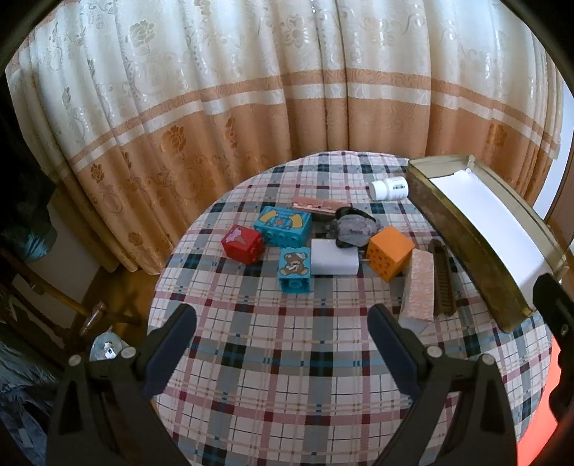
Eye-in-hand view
<question>Tell me which of the white bottle at (389, 188) and the surface at (192, 316) sits nearer to the lens.
A. the surface at (192, 316) B. the white bottle at (389, 188)</question>
<answer>A</answer>
<question>Need depth of the white block at (334, 262) from the camera.
A. 87.9 cm B. 22.4 cm C. 44.4 cm D. 11.3 cm</question>
<answer>B</answer>
<question>Camera-to-wide teal block at (282, 223) range?
A. 13.0 cm B. 26.1 cm C. 3.2 cm D. 6.5 cm</question>
<answer>B</answer>
<question>what depth is the red block at (241, 244) at
A. 24.7 cm B. 15.3 cm</question>
<answer>A</answer>
<question>Say which is more distant from the camera: the pink box at (420, 287) or the small teal bear block at (294, 269).
A. the pink box B. the small teal bear block</question>
<answer>B</answer>
<question>Tell me the distance between the wide teal block at (282, 223) and the small teal bear block at (294, 269).
A. 3.9 cm B. 12.5 cm C. 7.0 cm D. 2.2 cm</question>
<answer>C</answer>
<question>What's the as-the-crow-flies distance from the grey stone at (353, 229) to the red block at (241, 244)?
A. 12.5 cm B. 6.9 cm</question>
<answer>A</answer>
<question>Is it more than 10 cm from the camera to the orange cube at (389, 256)?
A. Yes B. No</question>
<answer>A</answer>
